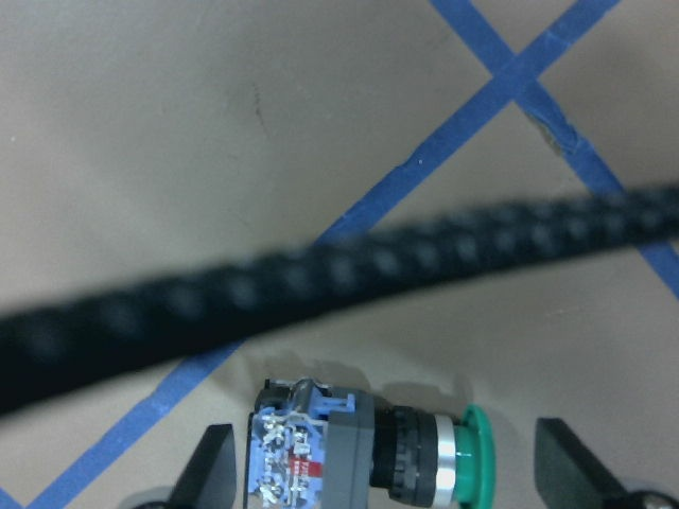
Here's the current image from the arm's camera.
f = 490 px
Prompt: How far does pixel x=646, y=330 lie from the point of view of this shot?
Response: approximately 18.2 centimeters

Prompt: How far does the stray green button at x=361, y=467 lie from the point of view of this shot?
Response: approximately 15.5 centimeters

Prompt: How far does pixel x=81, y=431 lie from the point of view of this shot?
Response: approximately 18.4 centimeters

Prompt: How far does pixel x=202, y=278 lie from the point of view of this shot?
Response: approximately 17.6 centimeters

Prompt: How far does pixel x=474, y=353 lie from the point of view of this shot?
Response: approximately 18.2 centimeters

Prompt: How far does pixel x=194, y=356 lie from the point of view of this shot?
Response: approximately 18.0 centimeters

